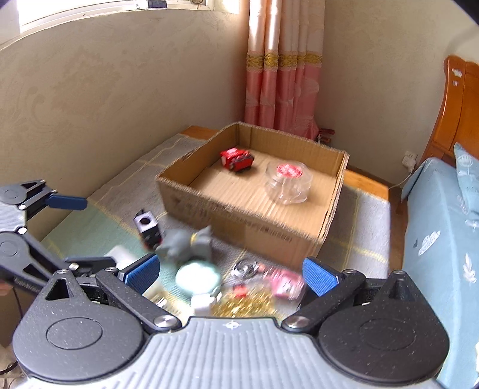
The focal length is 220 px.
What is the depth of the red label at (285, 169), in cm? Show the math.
Physical size ≈ 4.4 cm
Edge pixels: (276, 167), (301, 173)
Size in the image = √((301 - 276)² + (173 - 167)²) = 26 px
Distance from the camera = focal length · physical size / size in the image = 220 · 4.4 / 26 = 37.2 cm
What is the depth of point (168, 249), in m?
0.28
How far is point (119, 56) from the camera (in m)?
0.34
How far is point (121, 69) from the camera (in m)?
0.36
